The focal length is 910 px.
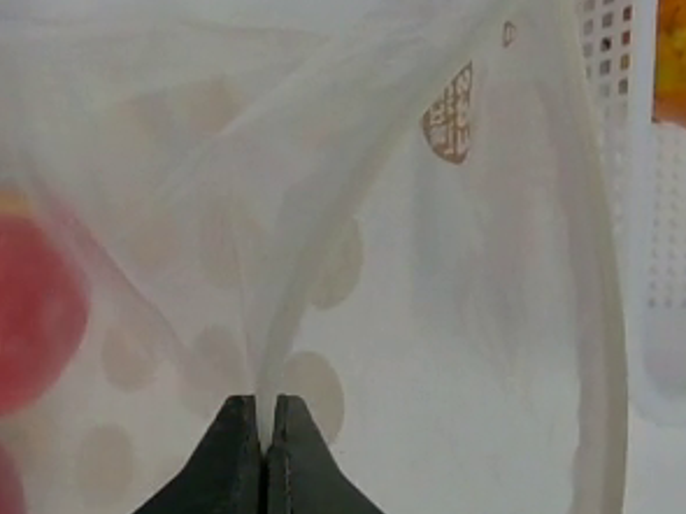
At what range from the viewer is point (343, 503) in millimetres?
96

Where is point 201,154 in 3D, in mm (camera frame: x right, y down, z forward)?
(-59, -42, 378)

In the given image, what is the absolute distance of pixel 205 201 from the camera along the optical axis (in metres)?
0.374

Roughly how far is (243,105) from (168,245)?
0.238ft

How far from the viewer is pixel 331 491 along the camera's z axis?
10.1 cm

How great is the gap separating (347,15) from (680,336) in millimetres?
292

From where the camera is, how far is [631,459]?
1.810 feet

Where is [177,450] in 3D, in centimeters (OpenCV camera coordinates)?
(-6.8, 7.9, 36.4)

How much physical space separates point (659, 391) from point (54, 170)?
0.905 ft

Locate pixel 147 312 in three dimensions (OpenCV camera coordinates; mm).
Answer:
(-77, 22, 353)

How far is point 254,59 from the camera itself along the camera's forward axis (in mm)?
399

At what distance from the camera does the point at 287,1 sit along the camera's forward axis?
41.1 centimetres

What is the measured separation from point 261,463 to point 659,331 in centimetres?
48.9

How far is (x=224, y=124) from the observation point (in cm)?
38.6

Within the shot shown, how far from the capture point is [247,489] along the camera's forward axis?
3.99 inches

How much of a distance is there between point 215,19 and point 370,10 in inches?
3.25

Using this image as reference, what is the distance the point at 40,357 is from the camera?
30.2 centimetres
